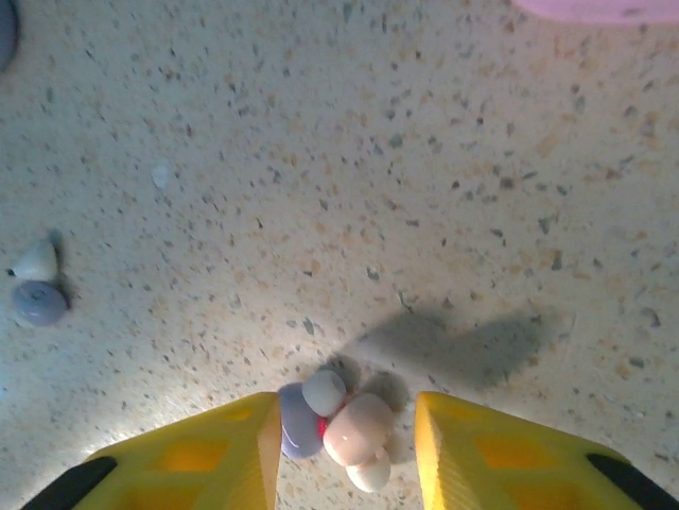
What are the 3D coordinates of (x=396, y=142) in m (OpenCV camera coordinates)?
(0.014, -0.030, 0.106)

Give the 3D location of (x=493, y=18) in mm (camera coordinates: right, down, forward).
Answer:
(34, -54, 92)

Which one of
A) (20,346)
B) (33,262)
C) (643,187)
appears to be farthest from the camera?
(20,346)

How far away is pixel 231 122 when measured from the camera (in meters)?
0.126

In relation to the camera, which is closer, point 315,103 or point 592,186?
point 592,186

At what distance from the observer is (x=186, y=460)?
2.83 inches

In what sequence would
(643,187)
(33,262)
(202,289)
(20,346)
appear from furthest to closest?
(20,346) > (33,262) > (202,289) > (643,187)

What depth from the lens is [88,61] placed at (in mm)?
147

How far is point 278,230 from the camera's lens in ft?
0.407

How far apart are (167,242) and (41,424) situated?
0.126 metres

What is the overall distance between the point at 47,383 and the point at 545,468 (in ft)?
0.685

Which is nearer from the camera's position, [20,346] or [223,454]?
[223,454]

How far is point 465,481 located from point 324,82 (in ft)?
0.320

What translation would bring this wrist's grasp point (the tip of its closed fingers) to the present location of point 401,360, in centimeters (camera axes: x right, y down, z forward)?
(1.5, -0.7, 2.0)

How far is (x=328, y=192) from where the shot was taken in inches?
4.55

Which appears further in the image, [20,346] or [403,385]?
[20,346]

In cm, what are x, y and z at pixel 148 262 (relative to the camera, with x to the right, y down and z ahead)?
(-6.9, 0.1, 14.9)

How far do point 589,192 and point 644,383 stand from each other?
1.71 inches

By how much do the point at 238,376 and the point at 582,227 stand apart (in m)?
0.110

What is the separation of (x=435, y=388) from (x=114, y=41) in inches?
6.01

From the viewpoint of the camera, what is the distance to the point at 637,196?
0.283 feet

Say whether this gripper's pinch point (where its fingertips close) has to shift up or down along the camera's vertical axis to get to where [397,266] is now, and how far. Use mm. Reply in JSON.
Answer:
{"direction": "up", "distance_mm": 33}

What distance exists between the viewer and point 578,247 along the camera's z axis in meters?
0.092

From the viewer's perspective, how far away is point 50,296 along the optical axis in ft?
0.539

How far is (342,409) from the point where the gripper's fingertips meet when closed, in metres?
0.025

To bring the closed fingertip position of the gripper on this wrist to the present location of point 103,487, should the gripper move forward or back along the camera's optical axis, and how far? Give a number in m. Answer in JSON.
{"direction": "back", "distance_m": 0.037}

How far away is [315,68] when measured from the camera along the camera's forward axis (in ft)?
0.367
